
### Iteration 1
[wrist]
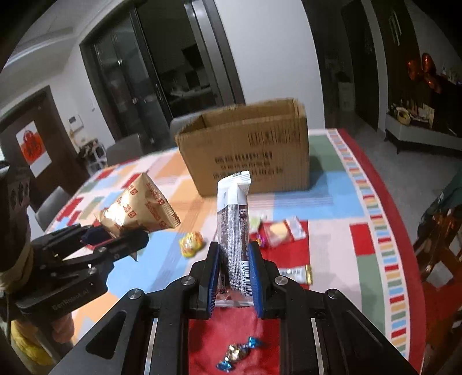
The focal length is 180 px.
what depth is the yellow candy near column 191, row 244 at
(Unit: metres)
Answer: 0.279 meters.

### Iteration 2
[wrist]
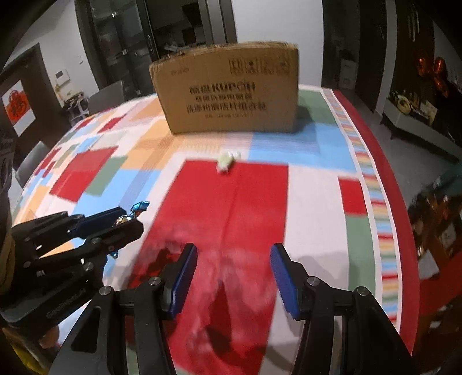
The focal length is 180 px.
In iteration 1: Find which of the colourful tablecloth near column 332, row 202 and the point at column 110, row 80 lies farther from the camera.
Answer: The point at column 110, row 80.
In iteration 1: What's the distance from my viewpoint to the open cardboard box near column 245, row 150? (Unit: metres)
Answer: 0.291 meters.

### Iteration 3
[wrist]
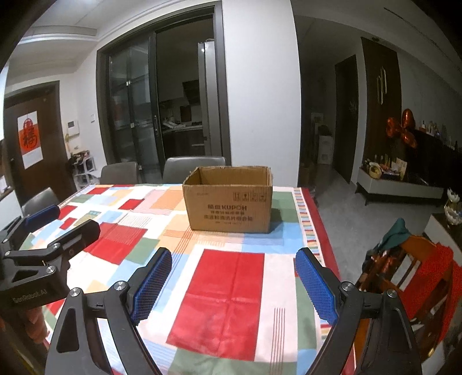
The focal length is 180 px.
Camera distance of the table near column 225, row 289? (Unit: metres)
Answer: 0.343 meters.
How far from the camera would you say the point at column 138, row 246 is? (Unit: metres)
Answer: 0.464 meters.
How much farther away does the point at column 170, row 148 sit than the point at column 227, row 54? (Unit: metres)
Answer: 2.388 meters.
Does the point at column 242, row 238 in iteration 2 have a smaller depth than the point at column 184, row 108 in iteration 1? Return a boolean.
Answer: True
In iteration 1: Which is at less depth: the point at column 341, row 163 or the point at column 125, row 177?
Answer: The point at column 341, row 163.
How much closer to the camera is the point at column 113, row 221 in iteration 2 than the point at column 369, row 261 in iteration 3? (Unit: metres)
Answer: 0.286 meters.
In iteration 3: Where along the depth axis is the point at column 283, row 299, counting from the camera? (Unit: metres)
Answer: 0.306 meters.
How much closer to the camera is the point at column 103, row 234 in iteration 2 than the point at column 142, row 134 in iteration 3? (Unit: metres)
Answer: 1.552 meters.
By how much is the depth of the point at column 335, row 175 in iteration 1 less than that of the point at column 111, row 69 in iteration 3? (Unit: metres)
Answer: 0.960 meters.
